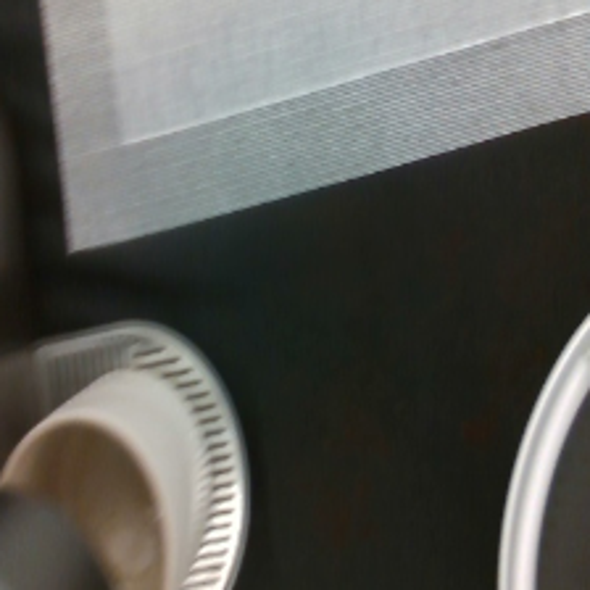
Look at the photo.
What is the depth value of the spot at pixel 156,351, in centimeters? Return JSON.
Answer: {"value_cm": 41.2}
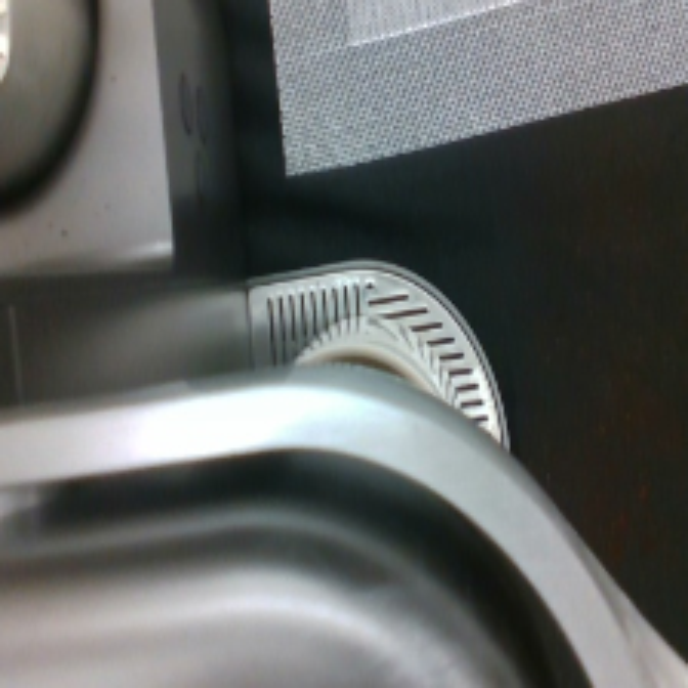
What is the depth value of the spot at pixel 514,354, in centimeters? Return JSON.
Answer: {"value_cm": 40.4}
